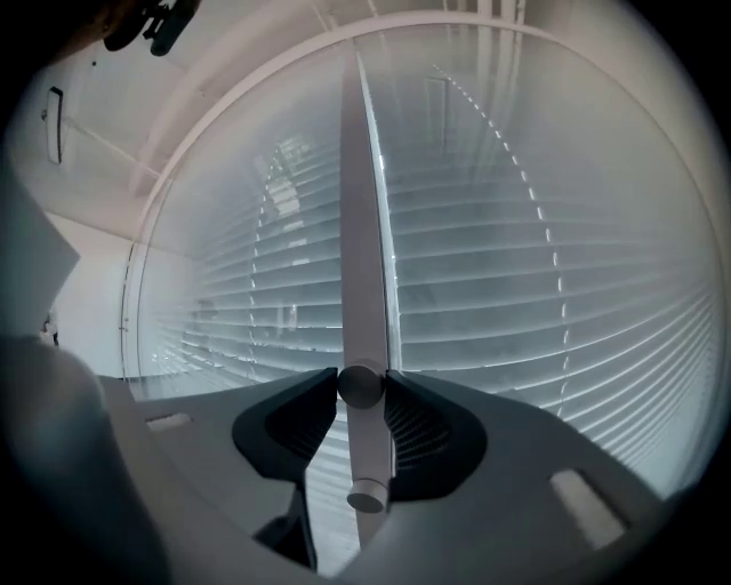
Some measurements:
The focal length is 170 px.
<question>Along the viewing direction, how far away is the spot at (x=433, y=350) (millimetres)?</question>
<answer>Approx. 129 mm.</answer>
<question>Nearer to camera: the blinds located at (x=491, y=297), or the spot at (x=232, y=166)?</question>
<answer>The blinds located at (x=491, y=297).</answer>
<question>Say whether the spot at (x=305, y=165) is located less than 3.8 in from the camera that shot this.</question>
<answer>No.</answer>
